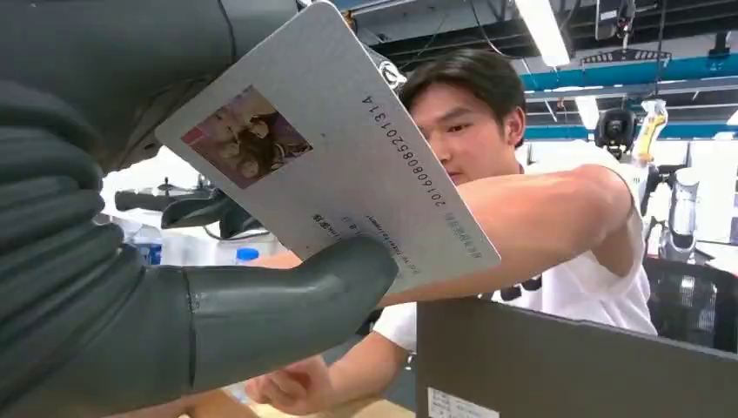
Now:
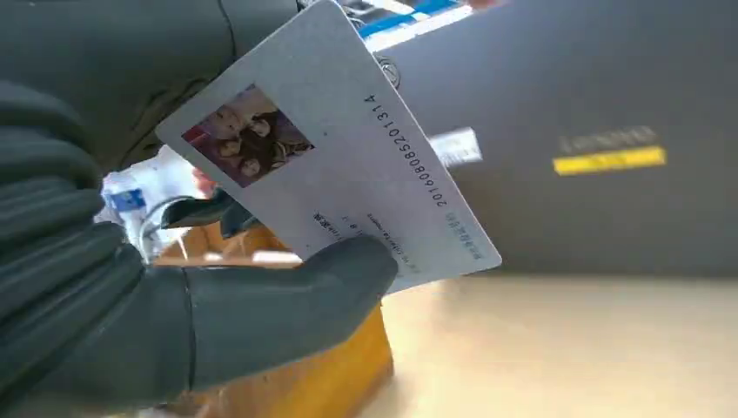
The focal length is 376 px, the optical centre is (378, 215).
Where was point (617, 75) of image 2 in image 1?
out of view
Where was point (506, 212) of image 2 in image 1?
out of view
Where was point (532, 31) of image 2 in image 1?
[605, 371]
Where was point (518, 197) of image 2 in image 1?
out of view
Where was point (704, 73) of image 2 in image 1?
out of view
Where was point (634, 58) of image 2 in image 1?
out of view
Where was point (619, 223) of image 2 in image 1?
out of view
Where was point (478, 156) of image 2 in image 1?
out of view
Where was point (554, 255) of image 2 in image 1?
out of view
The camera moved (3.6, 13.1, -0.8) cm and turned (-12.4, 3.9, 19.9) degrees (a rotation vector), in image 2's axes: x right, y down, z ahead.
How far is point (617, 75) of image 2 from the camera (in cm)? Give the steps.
In image 1: out of view, so can't triangulate
Depth by eye ≈ 26.6 cm
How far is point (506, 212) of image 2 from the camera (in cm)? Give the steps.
In image 1: out of view, so can't triangulate
Depth by eye ≈ 35.7 cm
